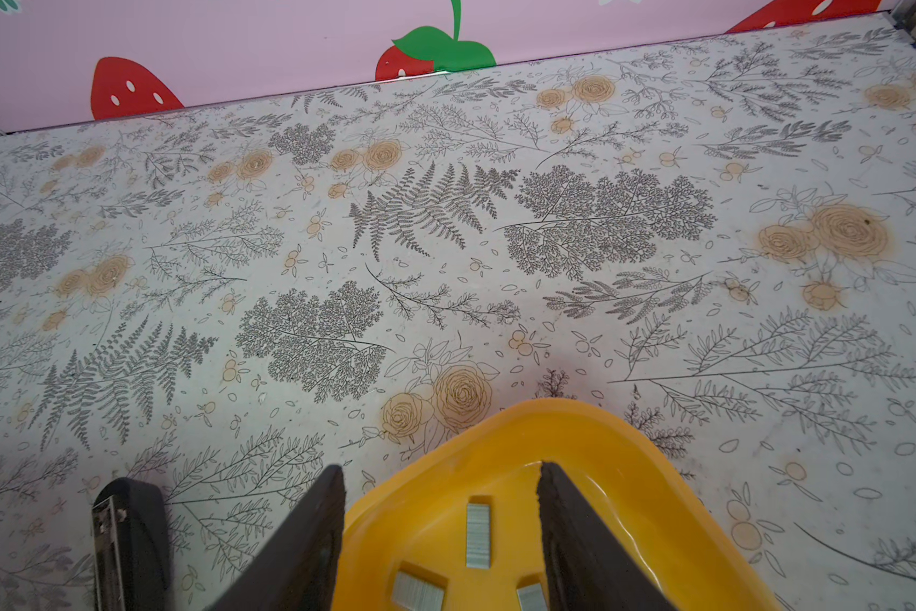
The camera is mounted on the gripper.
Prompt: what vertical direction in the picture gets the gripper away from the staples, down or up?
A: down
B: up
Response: B: up

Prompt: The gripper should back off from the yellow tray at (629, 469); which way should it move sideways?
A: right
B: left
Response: B: left

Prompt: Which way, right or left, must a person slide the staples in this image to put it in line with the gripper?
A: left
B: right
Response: A: left

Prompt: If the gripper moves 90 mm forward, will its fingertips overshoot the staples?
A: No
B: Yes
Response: B: Yes

